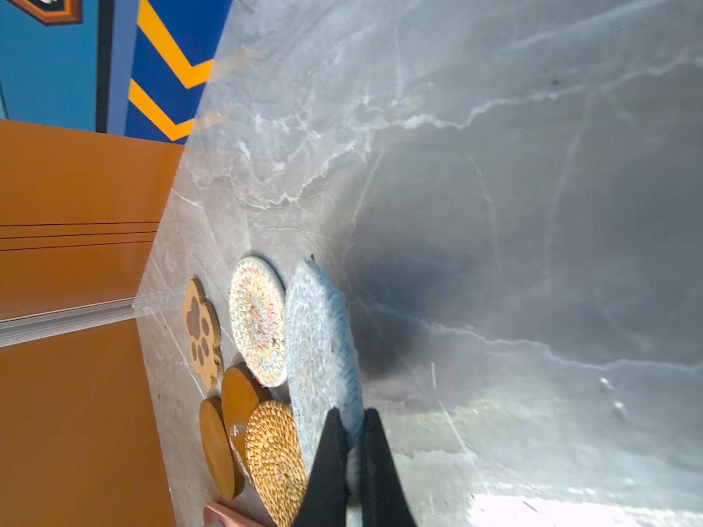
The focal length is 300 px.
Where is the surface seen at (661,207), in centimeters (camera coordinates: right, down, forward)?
(8.6, -1.5, 7.9)

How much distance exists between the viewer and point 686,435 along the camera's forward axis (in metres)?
0.082

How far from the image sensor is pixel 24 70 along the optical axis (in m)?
0.260

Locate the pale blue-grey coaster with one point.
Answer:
(318, 337)

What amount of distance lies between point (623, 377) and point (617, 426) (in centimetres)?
1.6

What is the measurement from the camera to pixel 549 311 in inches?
4.01

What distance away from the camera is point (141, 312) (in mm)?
693

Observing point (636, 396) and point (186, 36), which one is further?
point (186, 36)

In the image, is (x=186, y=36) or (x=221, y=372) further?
(x=221, y=372)

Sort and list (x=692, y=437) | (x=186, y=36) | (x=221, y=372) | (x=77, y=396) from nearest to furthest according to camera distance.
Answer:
(x=692, y=437) < (x=186, y=36) < (x=221, y=372) < (x=77, y=396)

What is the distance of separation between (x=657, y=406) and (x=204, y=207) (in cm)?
36.8

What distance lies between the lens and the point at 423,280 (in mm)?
138

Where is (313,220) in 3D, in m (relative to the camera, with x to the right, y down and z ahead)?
(-0.025, -0.027, 0.194)

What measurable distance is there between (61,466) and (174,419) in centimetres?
30.3

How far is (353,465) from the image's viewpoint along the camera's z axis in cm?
7.7

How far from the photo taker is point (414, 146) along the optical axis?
133mm

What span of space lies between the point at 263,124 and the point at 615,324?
9.12 inches

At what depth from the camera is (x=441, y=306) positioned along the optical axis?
0.432 feet
